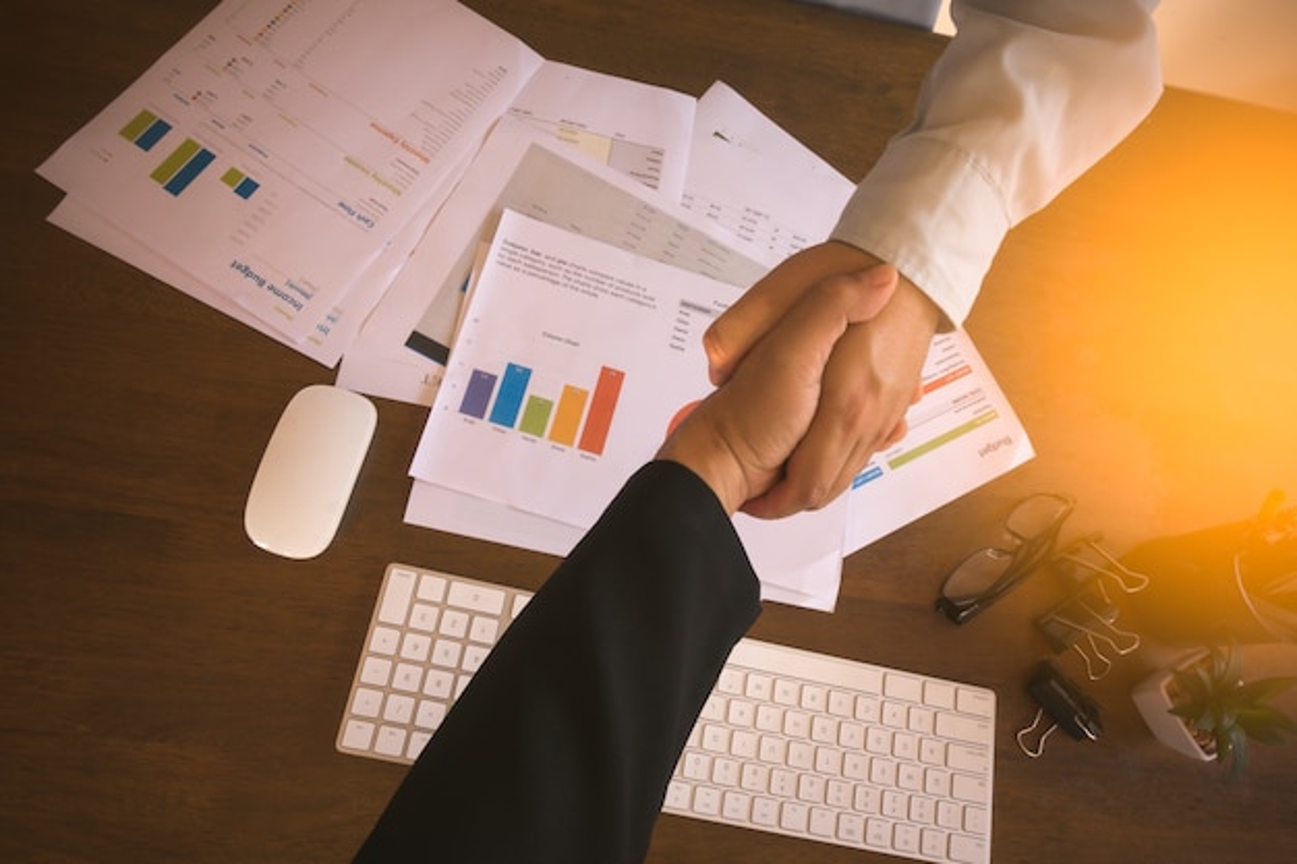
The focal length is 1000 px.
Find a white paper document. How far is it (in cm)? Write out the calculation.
Pixel: (591, 394)
Edges: (471, 299), (836, 585)
Size in the image = √((836 − 471)² + (585 − 299)²) = 464 px
True size ≈ 31.1 cm
Depth = focal length × true size / size in the image = 1000 × 31.1 / 464 = 67.0 cm
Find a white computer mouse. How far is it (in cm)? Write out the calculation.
Pixel: (309, 471)
Edges: (274, 552), (344, 390)
Size in the image = √((344 − 274)² + (552 − 390)²) = 176 px
True size ≈ 11.1 cm
Depth = focal length × true size / size in the image = 1000 × 11.1 / 176 = 63.1 cm
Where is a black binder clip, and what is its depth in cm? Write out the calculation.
Pixel: (1059, 711)
Edges: (1047, 661), (1068, 734)
Size in the image = √((1068 − 1047)² + (734 − 661)²) = 76 px
True size ≈ 4.9 cm
Depth = focal length × true size / size in the image = 1000 × 4.9 / 76 = 64.5 cm
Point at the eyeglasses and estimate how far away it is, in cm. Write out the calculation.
Pixel: (1005, 562)
Edges: (945, 616), (1070, 498)
Size in the image = √((1070 − 945)² + (616 − 498)²) = 172 px
True size ≈ 11.4 cm
Depth = focal length × true size / size in the image = 1000 × 11.4 / 172 = 66.3 cm
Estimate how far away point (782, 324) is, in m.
0.61
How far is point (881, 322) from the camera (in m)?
0.60
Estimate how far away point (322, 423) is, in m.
0.64
